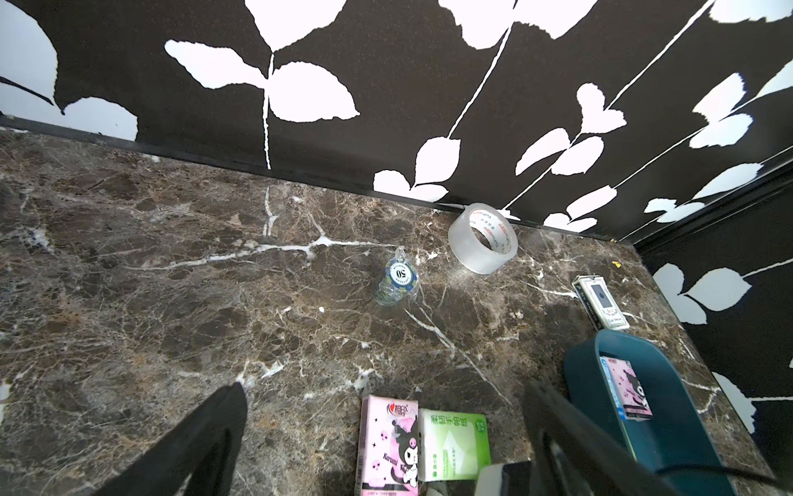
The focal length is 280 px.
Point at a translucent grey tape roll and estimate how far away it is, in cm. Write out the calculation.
Location: (483, 259)
Edges: (460, 216), (504, 263)
Size in pixels = √((504 − 460)² + (263 − 216)²) = 64 px
Physical size ≈ 9.2 cm
Distance = focal length × physical size ÷ size in pixels = 280 × 9.2 ÷ 64 = 40.2 cm
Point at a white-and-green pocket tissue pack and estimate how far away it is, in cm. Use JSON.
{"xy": [452, 435], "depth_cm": 27.1}
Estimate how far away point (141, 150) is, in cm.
33.1
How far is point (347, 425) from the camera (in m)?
0.267
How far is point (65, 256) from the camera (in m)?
0.248
